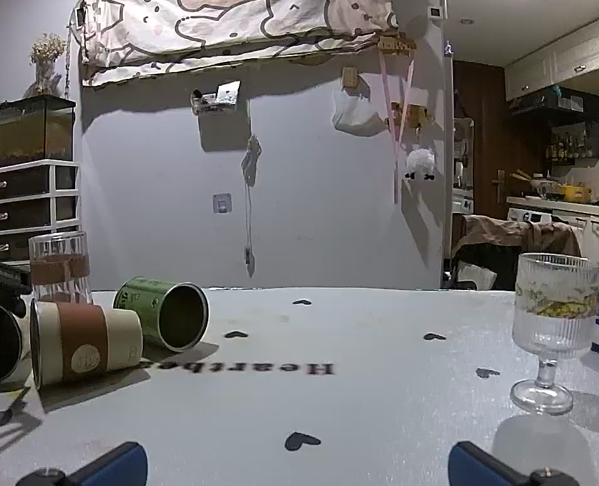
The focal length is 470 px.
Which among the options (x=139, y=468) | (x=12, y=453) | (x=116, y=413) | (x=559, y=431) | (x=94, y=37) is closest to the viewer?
(x=139, y=468)

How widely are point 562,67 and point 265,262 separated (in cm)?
229.1

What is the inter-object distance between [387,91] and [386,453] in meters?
1.179

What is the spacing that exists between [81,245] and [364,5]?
1.092 m

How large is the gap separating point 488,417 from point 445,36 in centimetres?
127.9

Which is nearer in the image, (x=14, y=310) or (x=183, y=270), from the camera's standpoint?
(x=14, y=310)

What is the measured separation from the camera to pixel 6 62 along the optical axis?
1.300m

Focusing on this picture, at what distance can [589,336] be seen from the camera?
310 millimetres

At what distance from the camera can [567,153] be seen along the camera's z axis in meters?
2.973

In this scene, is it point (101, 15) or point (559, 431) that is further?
point (101, 15)

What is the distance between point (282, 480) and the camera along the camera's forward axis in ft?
0.817

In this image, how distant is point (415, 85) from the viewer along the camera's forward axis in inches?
50.55

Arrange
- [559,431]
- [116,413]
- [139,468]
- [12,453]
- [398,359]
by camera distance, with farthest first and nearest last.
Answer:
[398,359]
[116,413]
[559,431]
[12,453]
[139,468]

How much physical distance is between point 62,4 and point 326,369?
1.513 m

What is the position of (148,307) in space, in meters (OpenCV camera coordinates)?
(-0.152, 0.061, 0.452)

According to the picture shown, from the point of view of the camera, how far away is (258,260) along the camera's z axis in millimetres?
1367

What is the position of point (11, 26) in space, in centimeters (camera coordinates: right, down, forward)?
(-98.9, -81.6, 128.9)

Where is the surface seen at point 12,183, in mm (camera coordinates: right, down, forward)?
(-800, -202, 1136)

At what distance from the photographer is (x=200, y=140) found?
52.51 inches

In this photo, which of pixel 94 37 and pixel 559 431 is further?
pixel 94 37

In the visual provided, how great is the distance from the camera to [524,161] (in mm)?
3287

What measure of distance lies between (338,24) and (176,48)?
0.465m

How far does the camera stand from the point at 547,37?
2.381m
